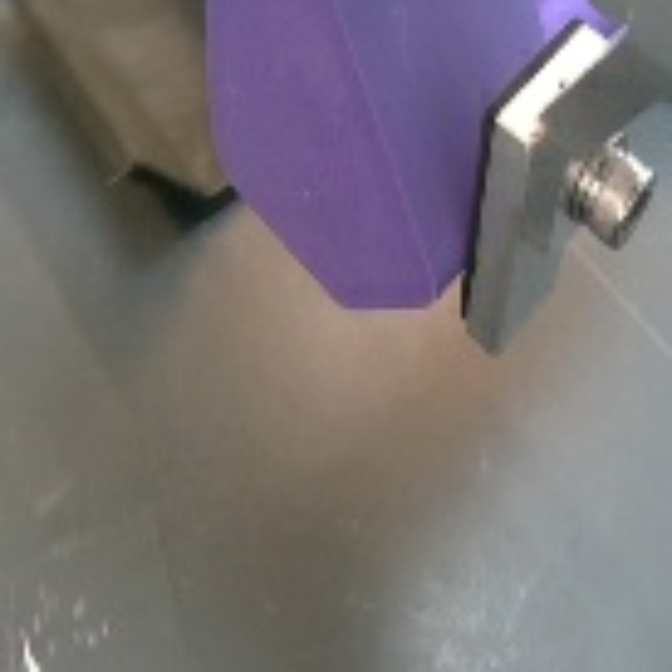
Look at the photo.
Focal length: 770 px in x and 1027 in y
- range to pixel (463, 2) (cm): 12.9
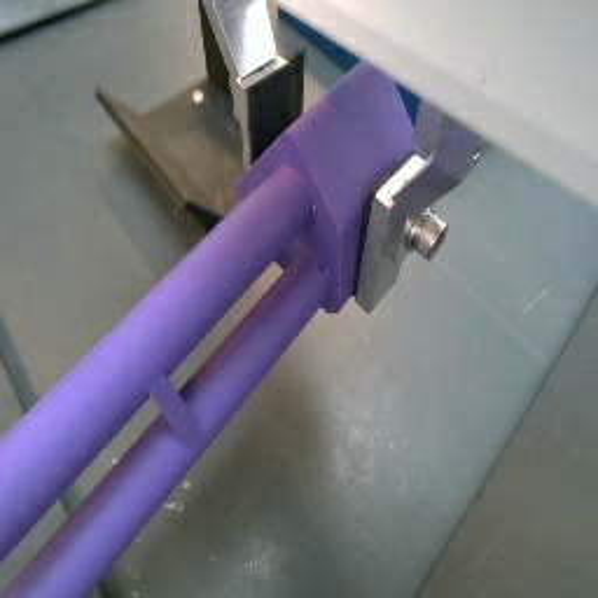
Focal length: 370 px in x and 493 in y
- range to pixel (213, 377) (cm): 11.0
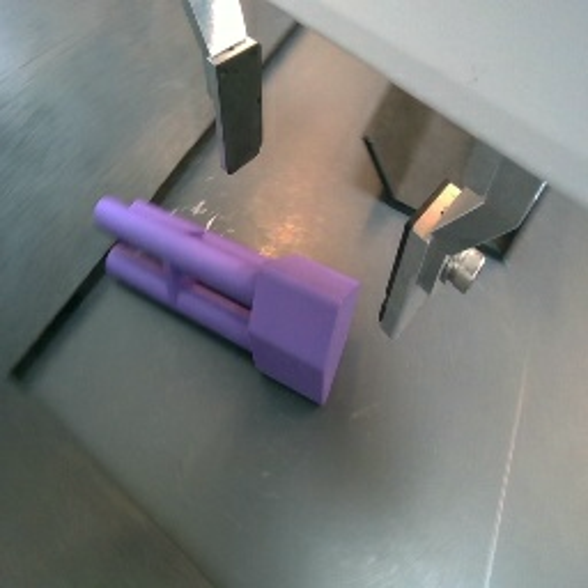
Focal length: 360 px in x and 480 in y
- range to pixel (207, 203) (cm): 26.2
